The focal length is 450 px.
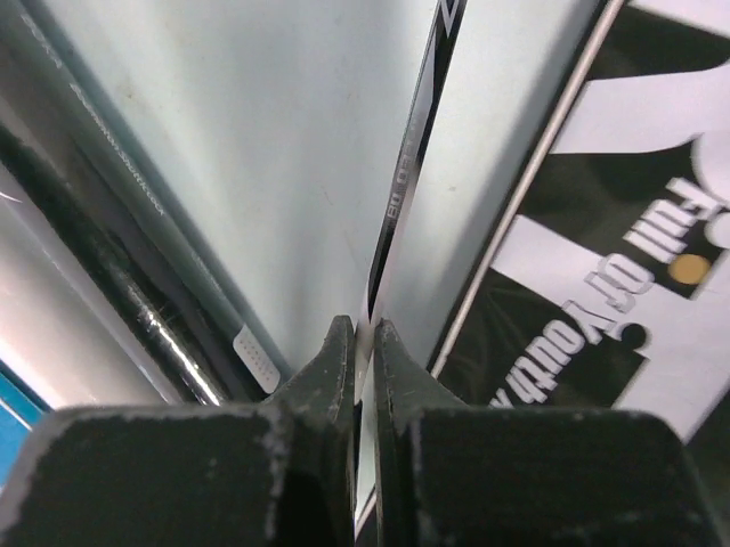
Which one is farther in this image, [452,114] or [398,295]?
[398,295]

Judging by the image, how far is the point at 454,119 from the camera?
21.8 cm

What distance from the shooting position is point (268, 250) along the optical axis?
27.6cm

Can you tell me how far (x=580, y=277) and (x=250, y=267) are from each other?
192 millimetres

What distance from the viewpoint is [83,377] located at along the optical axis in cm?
30.1

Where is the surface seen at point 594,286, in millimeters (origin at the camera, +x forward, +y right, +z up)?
(189, 99, -7)

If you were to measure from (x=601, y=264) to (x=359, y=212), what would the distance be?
127 millimetres

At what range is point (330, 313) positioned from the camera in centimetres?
28.5

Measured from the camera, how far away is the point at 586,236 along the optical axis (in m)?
0.19

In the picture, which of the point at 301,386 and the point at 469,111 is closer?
the point at 301,386

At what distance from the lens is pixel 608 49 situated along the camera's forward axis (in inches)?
6.76

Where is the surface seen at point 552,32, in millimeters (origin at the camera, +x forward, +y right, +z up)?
(194, 83, 105)

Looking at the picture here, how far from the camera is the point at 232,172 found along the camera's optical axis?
0.848ft

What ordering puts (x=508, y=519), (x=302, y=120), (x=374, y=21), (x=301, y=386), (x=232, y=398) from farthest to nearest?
(x=232, y=398)
(x=302, y=120)
(x=374, y=21)
(x=301, y=386)
(x=508, y=519)

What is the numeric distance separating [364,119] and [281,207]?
2.85 inches

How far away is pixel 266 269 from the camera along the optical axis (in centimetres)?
28.2

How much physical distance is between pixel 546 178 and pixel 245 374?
0.20 metres
